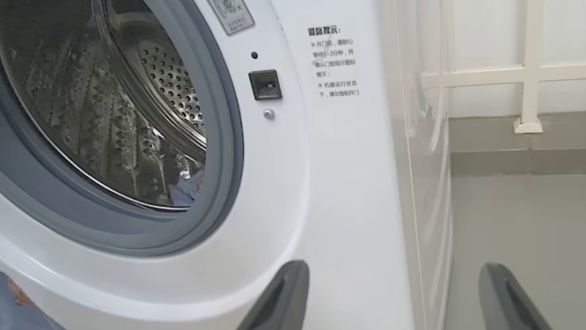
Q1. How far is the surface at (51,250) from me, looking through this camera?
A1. 53.1 centimetres

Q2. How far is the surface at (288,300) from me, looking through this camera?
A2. 8.6 centimetres

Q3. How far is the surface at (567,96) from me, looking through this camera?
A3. 96.2 centimetres

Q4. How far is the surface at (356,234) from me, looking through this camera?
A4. 34.4 centimetres

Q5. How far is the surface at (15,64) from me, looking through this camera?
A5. 54.9 centimetres

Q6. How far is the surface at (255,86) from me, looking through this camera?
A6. 33.8 centimetres

